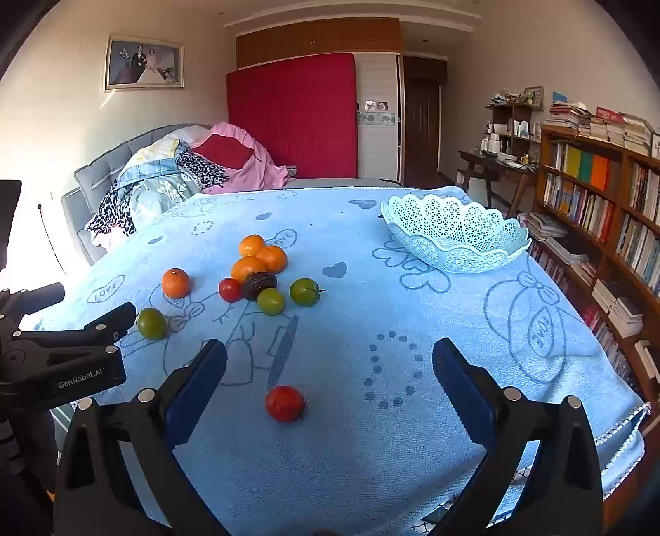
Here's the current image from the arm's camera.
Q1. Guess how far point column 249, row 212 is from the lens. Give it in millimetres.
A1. 522 mm.

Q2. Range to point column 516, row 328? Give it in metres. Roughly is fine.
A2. 0.20 m.

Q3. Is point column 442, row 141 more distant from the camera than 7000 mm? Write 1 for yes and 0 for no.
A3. 0

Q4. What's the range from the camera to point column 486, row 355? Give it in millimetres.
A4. 181 mm.

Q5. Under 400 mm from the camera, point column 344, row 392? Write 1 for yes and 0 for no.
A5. 1

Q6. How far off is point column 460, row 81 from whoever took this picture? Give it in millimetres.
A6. 2880 mm.

